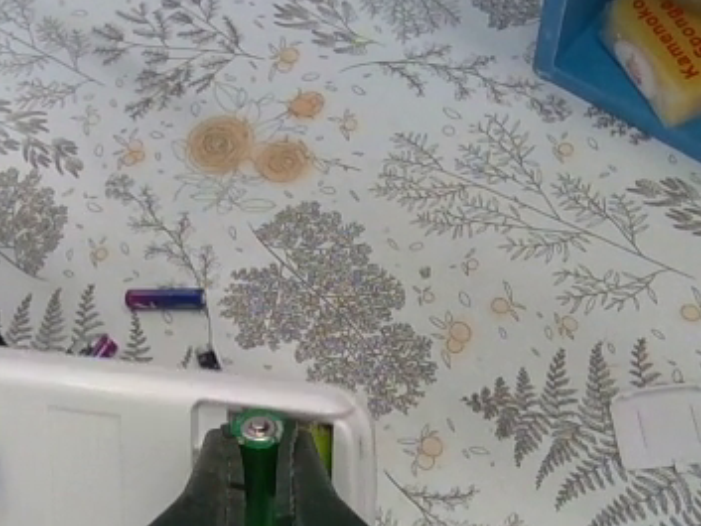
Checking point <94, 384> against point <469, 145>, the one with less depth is point <94, 384>.
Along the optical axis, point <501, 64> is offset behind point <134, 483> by thirty-one centimetres.
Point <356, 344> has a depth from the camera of thirty-nine centimetres.
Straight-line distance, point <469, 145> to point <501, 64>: six centimetres.
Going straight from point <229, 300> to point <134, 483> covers twenty-six centimetres.
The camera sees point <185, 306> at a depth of forty-one centimetres.
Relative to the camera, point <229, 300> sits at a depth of forty-one centimetres.
